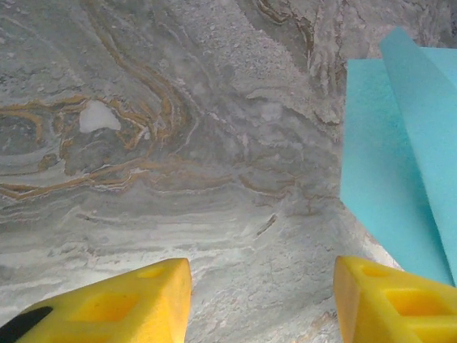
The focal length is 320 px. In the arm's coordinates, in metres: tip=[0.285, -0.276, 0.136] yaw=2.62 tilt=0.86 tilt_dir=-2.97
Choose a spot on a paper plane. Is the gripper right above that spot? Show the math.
Paper plane: pixel (423, 195)
Spot straight below the gripper: (121, 225)
Offset right in the image ≈ 0.154 m
Offset up in the image ≈ 0.015 m
Image right, in the arm's axes = (cos(yaw), sin(yaw)) = (cos(2.62), sin(2.62)) = (-0.867, 0.498)
Image up, in the arm's axes = (-sin(yaw), cos(yaw)) = (-0.498, -0.867)
Move = offset right × image right + offset up × image up = 0.154 × (-0.867, 0.498) + 0.015 × (-0.498, -0.867) = (-0.141, 0.064) m
New position = tip + move = (0.285, -0.276) + (-0.141, 0.064) = (0.144, -0.212) m
Distance to move = √((-0.141)² + 0.064²) = 0.155 m
Lined up (within 0.02 m)? 0.155 ≥ 0.02, so no
